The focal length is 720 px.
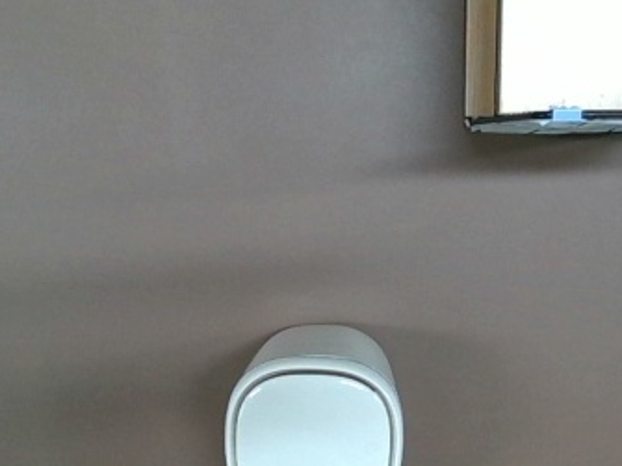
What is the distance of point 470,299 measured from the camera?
642mm

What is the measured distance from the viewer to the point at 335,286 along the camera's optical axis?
0.649 metres

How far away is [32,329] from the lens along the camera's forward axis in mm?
673

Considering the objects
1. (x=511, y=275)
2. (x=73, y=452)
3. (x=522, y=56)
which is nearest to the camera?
(x=522, y=56)

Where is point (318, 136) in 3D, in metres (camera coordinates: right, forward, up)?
(0.008, 0.633, 0.083)

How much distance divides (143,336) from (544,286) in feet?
1.215

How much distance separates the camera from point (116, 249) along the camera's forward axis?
65.9 cm

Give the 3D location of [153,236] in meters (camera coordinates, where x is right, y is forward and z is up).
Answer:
(-0.140, 0.655, -0.004)

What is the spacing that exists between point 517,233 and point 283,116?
0.757 feet

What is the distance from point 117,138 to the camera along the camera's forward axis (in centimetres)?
64.6

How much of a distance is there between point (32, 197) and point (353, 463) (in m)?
0.368

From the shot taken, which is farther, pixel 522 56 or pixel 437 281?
pixel 437 281

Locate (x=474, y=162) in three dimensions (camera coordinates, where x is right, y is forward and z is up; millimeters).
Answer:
(144, 626, 62)

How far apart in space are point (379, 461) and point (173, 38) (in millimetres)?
390

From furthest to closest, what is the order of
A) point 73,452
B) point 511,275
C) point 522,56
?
point 73,452 > point 511,275 > point 522,56

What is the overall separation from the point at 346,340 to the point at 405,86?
224 mm

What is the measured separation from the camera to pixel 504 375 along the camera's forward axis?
0.648 meters

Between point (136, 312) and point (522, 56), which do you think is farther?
point (136, 312)

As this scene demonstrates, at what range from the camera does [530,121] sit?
400 mm

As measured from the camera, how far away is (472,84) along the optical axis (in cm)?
59.2

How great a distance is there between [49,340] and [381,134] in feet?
1.172

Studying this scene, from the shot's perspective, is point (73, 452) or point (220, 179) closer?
point (220, 179)

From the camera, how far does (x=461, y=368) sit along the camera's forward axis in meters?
0.650
